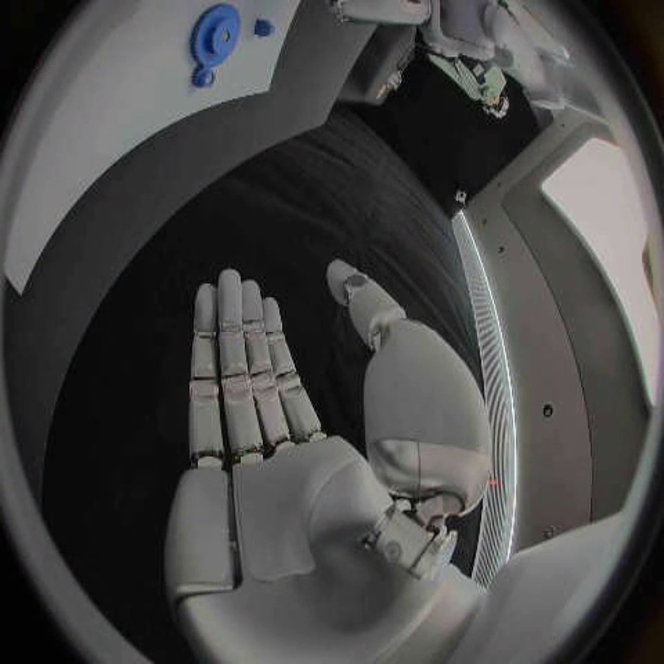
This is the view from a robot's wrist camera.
how far away is pixel column 209, row 174 from the camera in this shot
A rough figure will do. Say it as you would aloud.
two hundred thirty-nine millimetres
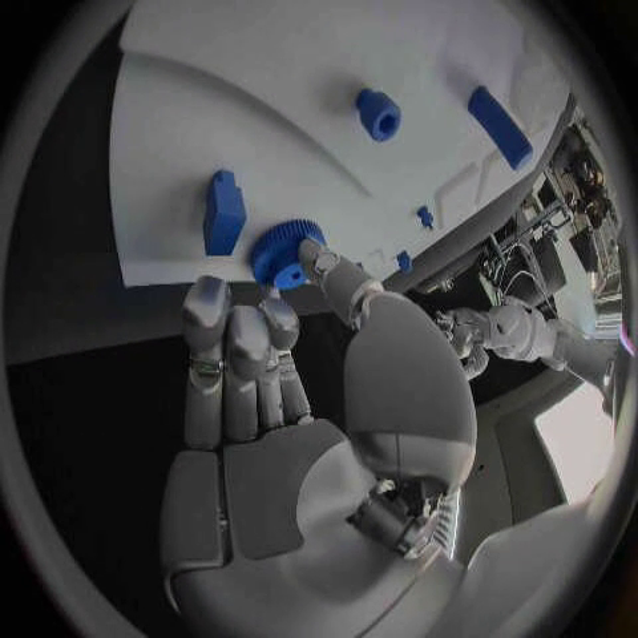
how far away is pixel column 305, row 230 from the camera in this shot
A rough figure will do. Say it as you would aloud.
one hundred eighteen millimetres
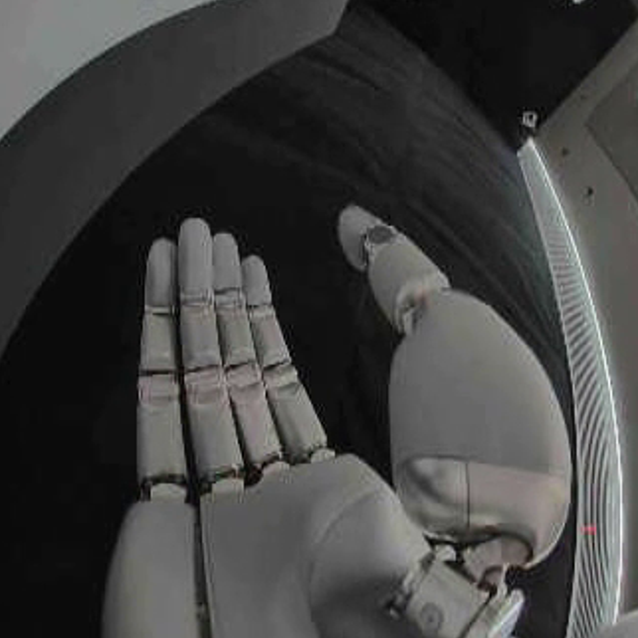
how far away is pixel column 185, row 74 from the camera in this shot
A rough figure will do. Say it as you would aloud.
two hundred thirty-one millimetres
